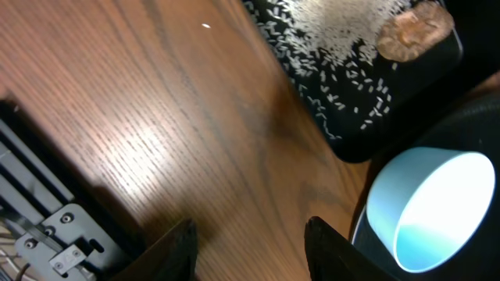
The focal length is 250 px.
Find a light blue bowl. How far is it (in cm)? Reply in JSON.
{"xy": [431, 194], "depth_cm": 26.6}
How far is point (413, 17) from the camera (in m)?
0.223
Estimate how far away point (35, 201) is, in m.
0.218
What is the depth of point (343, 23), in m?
0.233
